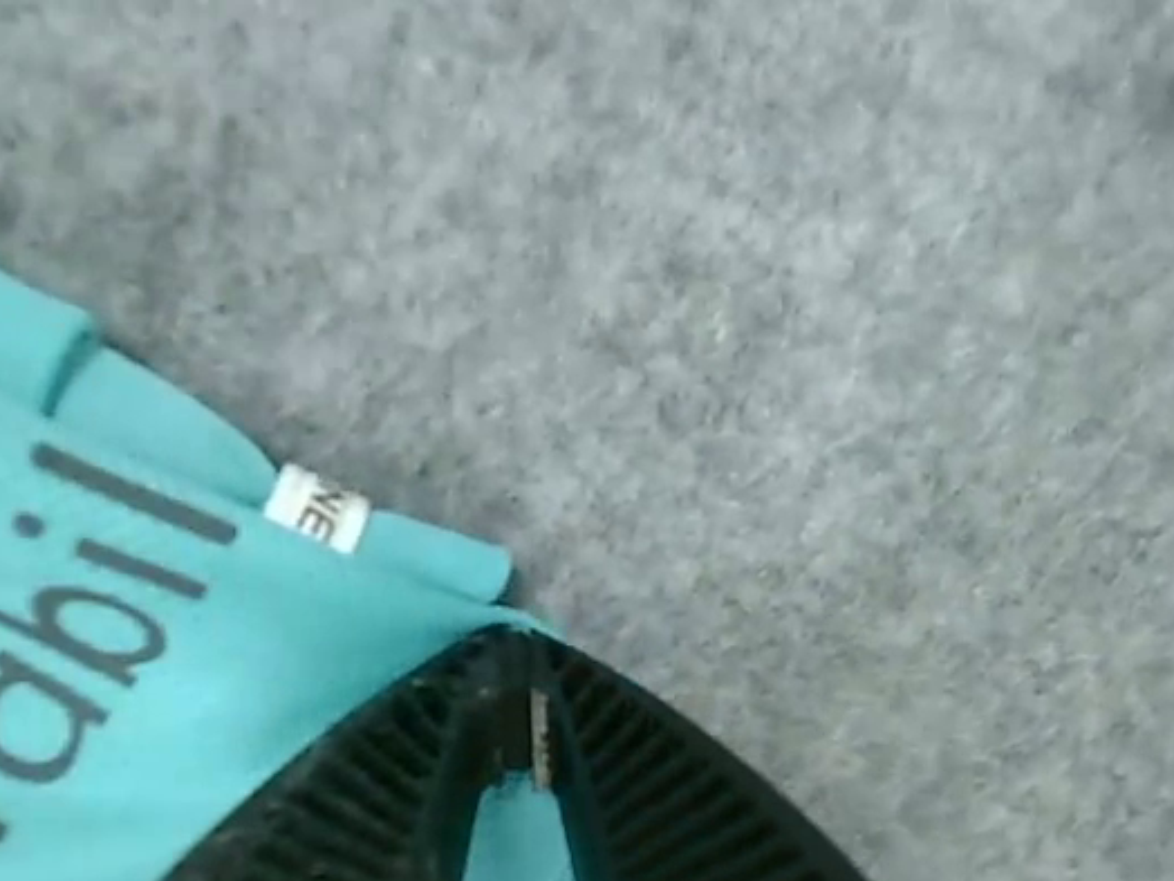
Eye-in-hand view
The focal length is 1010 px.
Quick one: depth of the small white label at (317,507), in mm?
121 mm
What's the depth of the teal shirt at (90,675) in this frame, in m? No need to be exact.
0.12 m
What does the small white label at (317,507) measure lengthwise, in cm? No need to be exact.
1 cm
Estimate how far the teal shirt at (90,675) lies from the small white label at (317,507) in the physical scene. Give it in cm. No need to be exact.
3 cm
